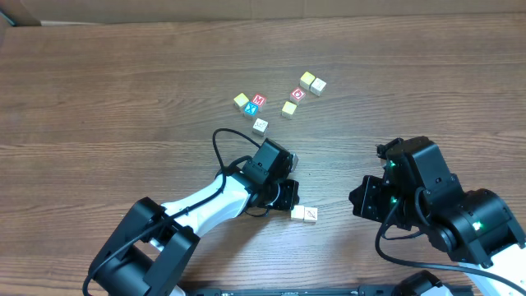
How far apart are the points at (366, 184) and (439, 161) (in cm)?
13.0
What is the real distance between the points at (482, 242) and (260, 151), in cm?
39.2
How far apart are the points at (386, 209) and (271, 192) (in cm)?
25.7
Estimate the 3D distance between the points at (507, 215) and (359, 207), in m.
0.20
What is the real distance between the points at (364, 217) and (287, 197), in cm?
23.9
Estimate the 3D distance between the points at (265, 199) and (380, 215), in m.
0.24
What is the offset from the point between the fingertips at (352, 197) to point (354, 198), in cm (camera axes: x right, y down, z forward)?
-0.1, -0.1, -1.5
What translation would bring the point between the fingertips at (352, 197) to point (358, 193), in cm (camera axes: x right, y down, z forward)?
0.3, -1.1, -2.8
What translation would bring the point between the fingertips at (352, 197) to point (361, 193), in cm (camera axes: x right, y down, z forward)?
0.7, -1.1, -2.9
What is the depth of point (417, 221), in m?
0.51
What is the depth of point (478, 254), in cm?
40.8
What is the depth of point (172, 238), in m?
0.45
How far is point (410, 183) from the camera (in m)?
0.49
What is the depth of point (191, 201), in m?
0.53
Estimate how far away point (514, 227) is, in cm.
41.6
